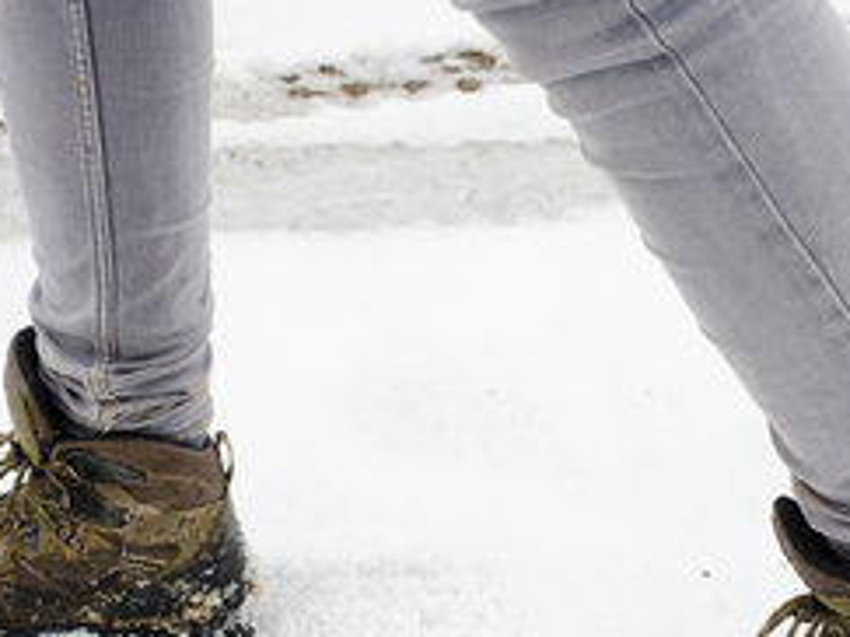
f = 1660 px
(1) What's the camera's distance to the boot sole at (x=124, y=614)?
Options: 2146 mm | 245 mm | 504 mm | 1040 mm
Solution: 1040 mm
(2) Which is closer to the camera if you compare the muddy hiking boot at (x=36, y=547) and the point at (x=452, y=404)?
Options: the muddy hiking boot at (x=36, y=547) | the point at (x=452, y=404)
Solution: the muddy hiking boot at (x=36, y=547)
(3) I want to know how far the boot tongue at (x=29, y=400) is from the camera.
Options: 974 mm | 175 mm | 550 mm | 310 mm
Solution: 974 mm
(4) Please compute the straight-line distance between the muddy hiking boot at (x=36, y=547) and the boot tongue at (x=29, y=400).
Options: 97 mm | 46 mm
Solution: 97 mm
(5) How far is the boot sole at (x=124, y=614) to the point at (x=215, y=533)?
Options: 80 mm | 57 mm | 40 mm | 28 mm
Solution: 80 mm
